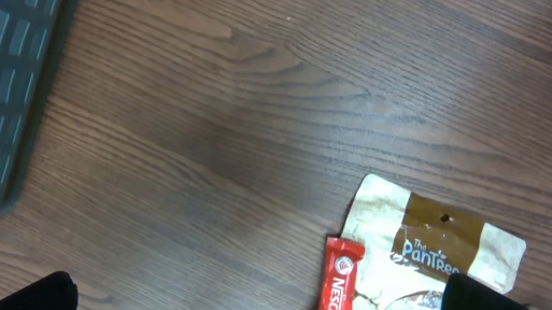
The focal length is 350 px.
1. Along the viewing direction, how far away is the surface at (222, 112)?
31.7 cm, roughly.
